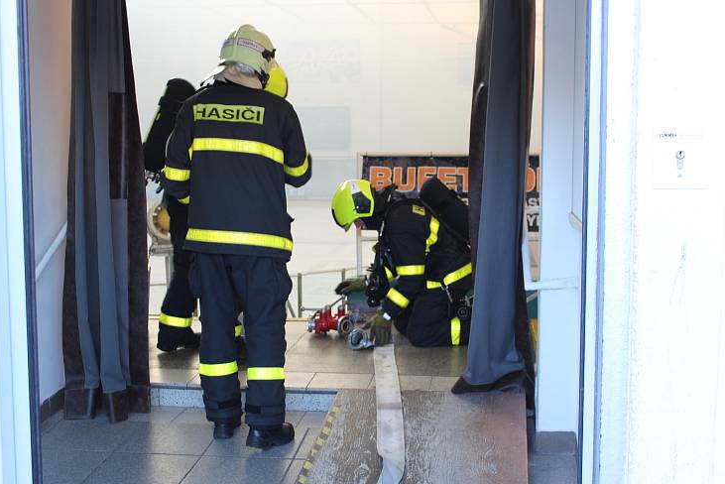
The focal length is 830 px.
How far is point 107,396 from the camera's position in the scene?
4.59 meters

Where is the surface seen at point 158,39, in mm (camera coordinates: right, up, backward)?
(-2033, 2018, -8246)

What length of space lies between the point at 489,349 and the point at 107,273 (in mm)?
2107

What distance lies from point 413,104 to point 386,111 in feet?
0.91

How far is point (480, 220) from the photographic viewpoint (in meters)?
4.17

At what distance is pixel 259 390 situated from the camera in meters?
4.13

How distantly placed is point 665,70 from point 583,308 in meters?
0.59

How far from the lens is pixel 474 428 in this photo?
12.7 feet

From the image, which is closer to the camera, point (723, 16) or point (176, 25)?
point (723, 16)

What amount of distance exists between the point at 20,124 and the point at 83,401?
9.66 ft

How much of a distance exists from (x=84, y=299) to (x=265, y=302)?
1151 millimetres

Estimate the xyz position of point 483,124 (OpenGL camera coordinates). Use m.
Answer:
(0.66, 0.64, -4.49)

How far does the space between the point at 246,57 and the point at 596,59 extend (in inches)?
96.6

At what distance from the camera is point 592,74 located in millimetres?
1963

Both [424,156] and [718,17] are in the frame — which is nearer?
[718,17]

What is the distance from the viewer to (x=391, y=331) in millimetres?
5917

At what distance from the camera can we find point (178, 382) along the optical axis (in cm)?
494

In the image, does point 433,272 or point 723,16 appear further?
point 433,272

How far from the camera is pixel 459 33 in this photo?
8106 mm

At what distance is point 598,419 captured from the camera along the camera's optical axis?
6.61 feet

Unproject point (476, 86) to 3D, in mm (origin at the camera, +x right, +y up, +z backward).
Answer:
(627, 854, -4560)

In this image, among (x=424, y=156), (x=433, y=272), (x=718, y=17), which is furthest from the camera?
(x=424, y=156)

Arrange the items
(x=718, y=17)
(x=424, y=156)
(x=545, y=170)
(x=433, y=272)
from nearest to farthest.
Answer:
(x=718, y=17) → (x=545, y=170) → (x=433, y=272) → (x=424, y=156)
